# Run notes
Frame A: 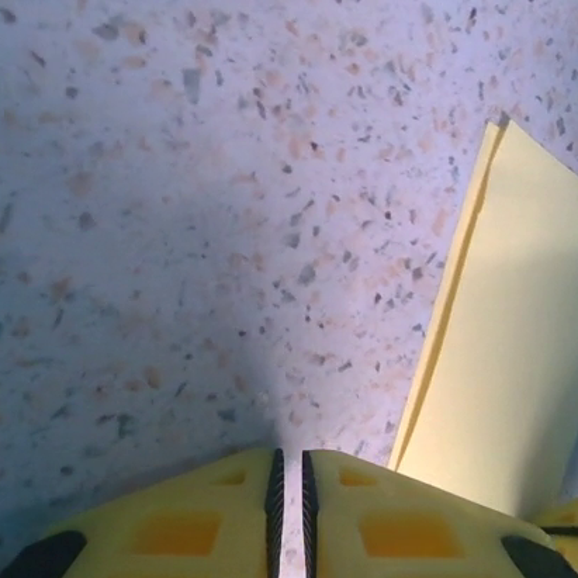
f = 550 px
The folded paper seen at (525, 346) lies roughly 8.3 centimetres from the fingertips.
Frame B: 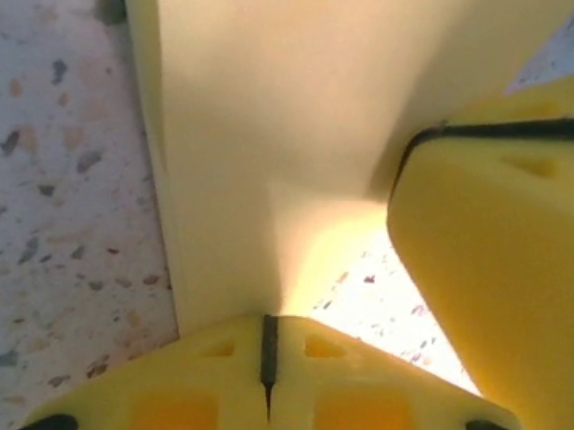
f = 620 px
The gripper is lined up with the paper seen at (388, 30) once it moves 1.3 centimetres right and 5.0 centimetres up.
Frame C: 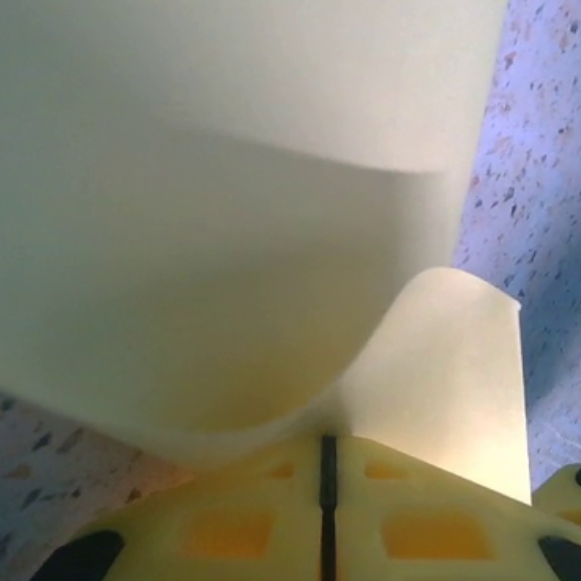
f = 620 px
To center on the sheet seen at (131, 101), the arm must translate left.
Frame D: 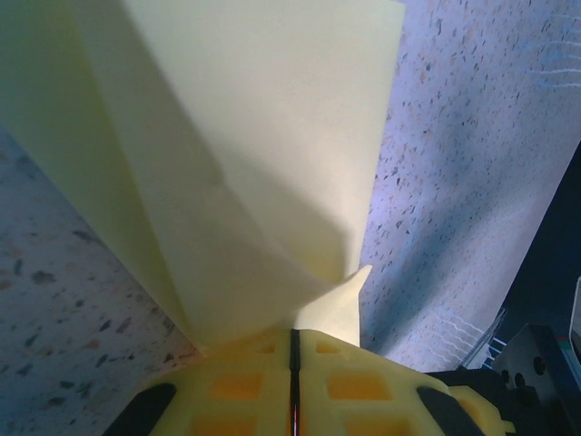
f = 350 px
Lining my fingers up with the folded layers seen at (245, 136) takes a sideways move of 0.9 centimetres left.
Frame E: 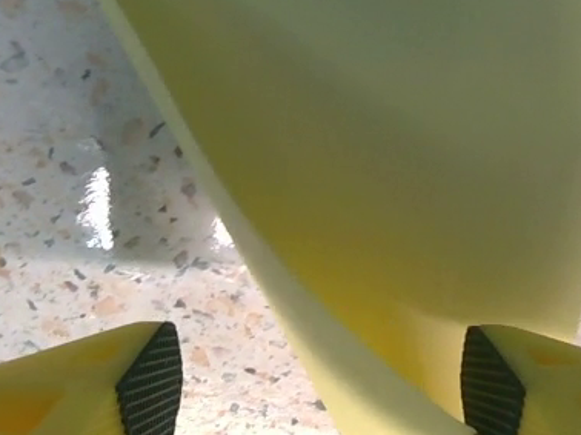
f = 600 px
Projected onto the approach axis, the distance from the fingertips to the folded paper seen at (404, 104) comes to 2.1 centimetres.
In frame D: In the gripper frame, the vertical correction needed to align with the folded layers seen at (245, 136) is 5.7 centimetres up.
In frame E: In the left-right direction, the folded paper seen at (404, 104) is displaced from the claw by 1.3 centimetres right.
